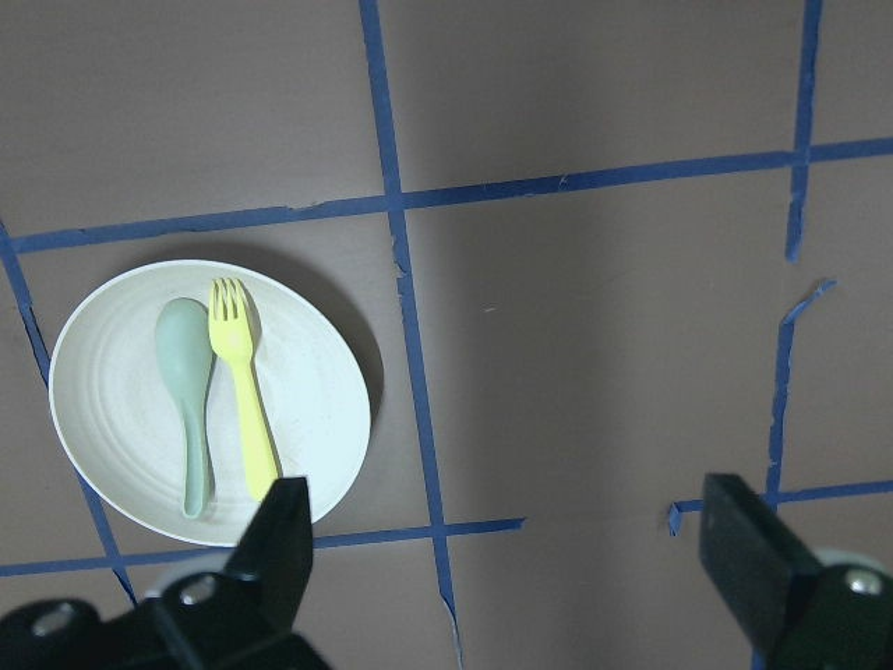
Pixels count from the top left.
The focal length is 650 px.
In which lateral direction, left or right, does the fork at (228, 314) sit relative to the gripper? left
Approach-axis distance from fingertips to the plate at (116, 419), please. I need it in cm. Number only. 26
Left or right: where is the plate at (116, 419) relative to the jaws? left
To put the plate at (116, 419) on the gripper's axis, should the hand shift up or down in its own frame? down
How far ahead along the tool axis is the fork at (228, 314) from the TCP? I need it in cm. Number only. 24
